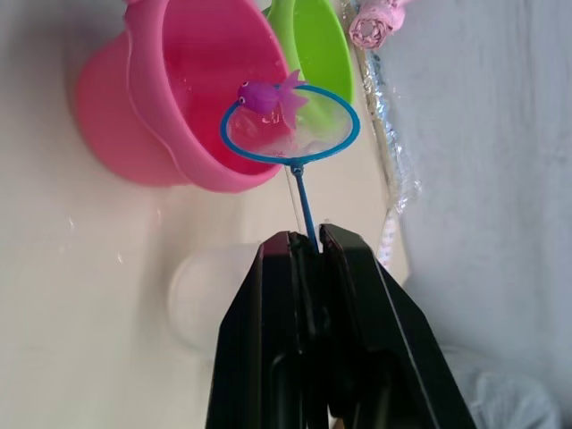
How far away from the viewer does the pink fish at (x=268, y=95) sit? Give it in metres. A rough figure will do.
Roughly 0.19 metres.
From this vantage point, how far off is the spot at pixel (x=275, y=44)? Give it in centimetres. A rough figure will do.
Roughly 22 centimetres.
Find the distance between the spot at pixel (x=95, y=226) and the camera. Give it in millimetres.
Roughly 213 millimetres.
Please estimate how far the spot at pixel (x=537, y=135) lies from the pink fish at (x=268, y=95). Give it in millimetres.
Roughly 526 millimetres.
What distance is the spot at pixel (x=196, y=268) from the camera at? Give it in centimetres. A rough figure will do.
Roughly 27 centimetres.
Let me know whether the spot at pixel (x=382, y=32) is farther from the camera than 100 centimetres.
Nope.
